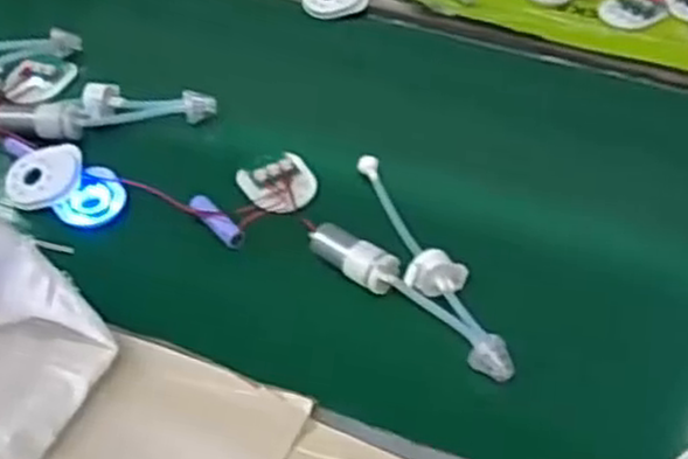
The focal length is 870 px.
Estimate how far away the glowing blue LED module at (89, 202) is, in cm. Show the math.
Endpoints: (115, 172), (67, 225)
Physical span: about 5.1 cm
Apparent span = sqrt((115 - 67)^2 + (225 - 172)^2) = 72 px
Distance from the camera = focal length * physical span / apparent span = 870 * 5.1 / 72 = 61.6 cm
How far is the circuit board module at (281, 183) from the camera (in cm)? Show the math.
Endpoints: (246, 199), (314, 173)
Physical span: about 5.2 cm
Apparent span = sqrt((314 - 246)^2 + (199 - 173)^2) = 73 px
Distance from the camera = focal length * physical span / apparent span = 870 * 5.2 / 73 = 62.0 cm
